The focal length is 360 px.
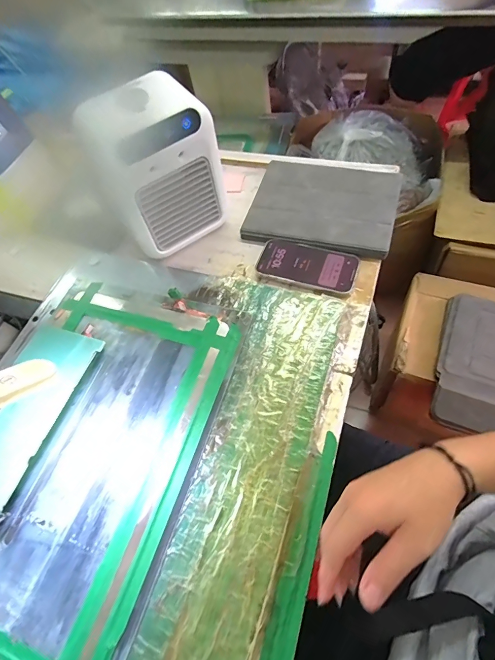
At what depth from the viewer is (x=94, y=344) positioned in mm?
490

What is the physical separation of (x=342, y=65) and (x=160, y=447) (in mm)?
2115

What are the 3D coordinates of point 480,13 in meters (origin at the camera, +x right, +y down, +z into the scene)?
(0.522, -0.708, 0.817)

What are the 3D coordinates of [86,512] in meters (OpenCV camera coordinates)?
(-0.182, 0.207, 0.413)

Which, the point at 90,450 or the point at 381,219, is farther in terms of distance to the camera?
the point at 381,219

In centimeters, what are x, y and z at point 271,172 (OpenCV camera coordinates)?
(4.3, -28.3, 65.5)

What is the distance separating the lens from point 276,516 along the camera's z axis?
15.32 inches

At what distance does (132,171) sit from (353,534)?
476mm

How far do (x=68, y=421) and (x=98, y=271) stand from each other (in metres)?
0.252

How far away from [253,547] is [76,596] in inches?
7.39

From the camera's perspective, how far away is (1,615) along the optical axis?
373 millimetres

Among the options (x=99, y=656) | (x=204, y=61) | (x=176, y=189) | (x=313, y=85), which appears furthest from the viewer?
(x=313, y=85)

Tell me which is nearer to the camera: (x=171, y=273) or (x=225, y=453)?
(x=225, y=453)

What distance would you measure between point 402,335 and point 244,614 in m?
0.757

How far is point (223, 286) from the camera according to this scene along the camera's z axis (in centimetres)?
55.0

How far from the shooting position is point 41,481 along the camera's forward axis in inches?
17.11

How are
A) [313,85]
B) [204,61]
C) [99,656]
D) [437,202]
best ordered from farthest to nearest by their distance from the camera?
[313,85] → [204,61] → [437,202] → [99,656]

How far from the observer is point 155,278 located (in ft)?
1.899

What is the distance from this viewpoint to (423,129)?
3.892ft

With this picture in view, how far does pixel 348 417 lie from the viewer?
50.25 inches

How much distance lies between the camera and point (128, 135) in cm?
44.1

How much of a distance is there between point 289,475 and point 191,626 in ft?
0.553

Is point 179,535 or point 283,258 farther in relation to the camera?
point 283,258
